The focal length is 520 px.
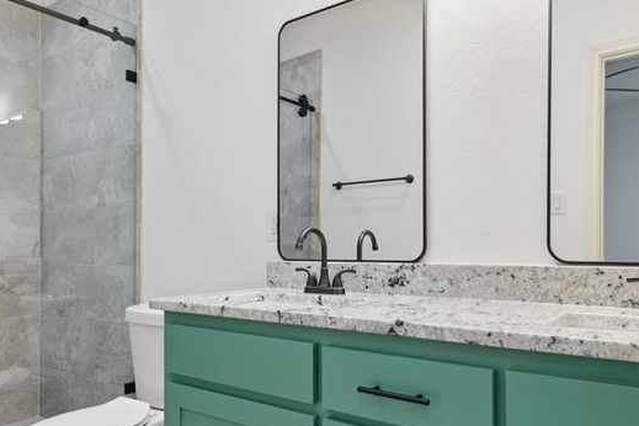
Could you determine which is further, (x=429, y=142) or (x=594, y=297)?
(x=429, y=142)

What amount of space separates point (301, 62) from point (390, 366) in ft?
4.10

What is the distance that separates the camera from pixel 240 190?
6.82 feet

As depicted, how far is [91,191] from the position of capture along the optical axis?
8.50 ft

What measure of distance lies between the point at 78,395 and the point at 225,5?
2.00m

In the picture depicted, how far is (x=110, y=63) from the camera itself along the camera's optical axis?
2.56 m

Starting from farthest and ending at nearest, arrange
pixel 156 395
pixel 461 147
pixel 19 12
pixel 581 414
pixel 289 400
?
pixel 19 12
pixel 156 395
pixel 461 147
pixel 289 400
pixel 581 414

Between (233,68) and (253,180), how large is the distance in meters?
0.48

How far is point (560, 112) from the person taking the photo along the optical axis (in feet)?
4.61

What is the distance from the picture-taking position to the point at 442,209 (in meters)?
1.59

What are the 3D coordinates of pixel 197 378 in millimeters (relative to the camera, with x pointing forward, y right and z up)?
(1370, -330, -448)

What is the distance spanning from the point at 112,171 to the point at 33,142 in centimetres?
49

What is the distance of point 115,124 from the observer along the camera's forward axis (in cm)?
257

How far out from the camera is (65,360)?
2.58 metres

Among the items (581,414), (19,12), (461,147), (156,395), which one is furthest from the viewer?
(19,12)

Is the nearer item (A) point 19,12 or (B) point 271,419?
(B) point 271,419

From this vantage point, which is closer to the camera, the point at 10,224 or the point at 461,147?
the point at 461,147

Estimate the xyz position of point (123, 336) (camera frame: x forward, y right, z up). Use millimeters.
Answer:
(2430, -940, -595)

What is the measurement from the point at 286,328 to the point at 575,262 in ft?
2.53

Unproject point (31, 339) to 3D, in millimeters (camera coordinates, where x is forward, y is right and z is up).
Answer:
(2600, -1487, -653)

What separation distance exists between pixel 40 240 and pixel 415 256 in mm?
2024

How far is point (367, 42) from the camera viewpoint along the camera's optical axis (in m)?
1.77

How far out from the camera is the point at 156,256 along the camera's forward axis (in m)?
2.36
